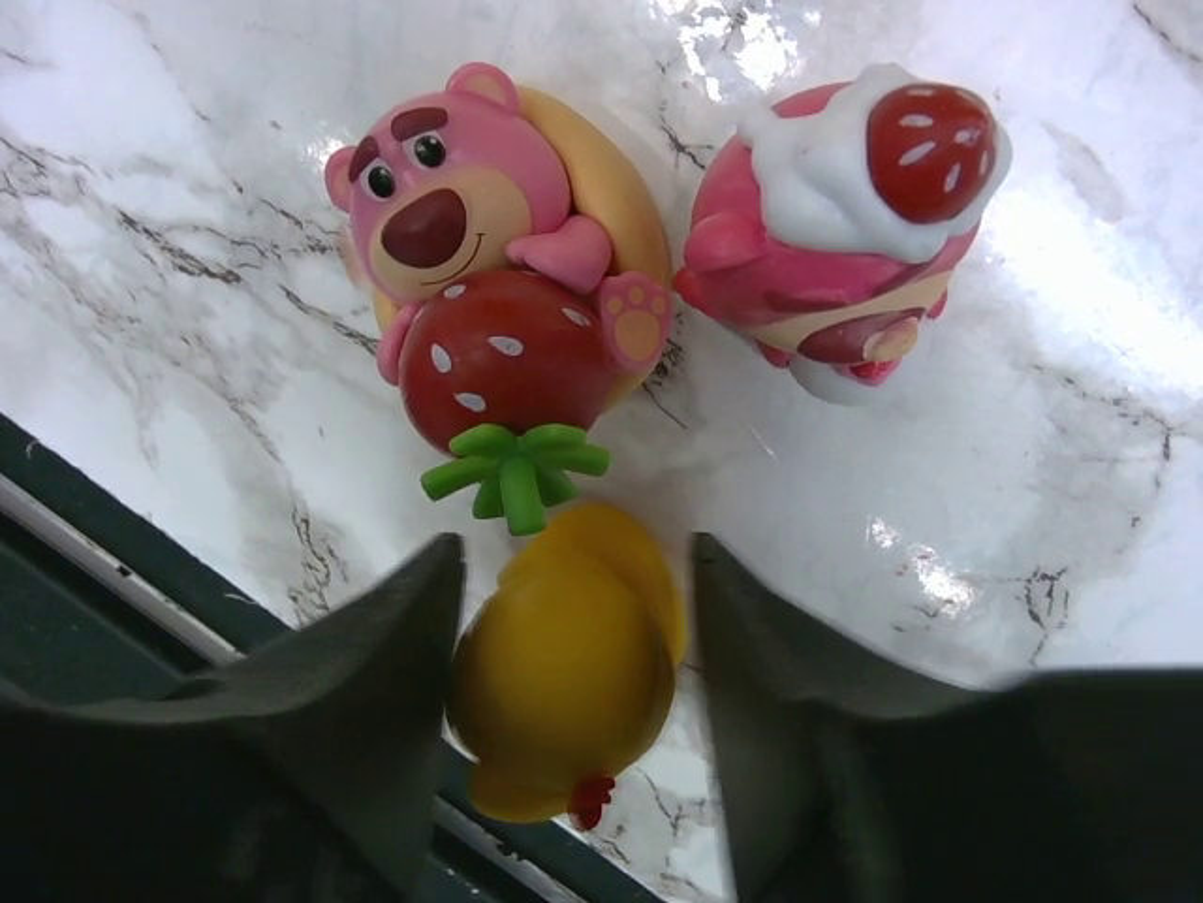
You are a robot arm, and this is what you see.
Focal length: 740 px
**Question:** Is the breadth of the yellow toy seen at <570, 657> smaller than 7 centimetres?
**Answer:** yes

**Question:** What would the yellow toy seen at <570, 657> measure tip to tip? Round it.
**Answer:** 6 centimetres

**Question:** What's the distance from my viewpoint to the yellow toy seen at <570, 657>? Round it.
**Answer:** 12 centimetres

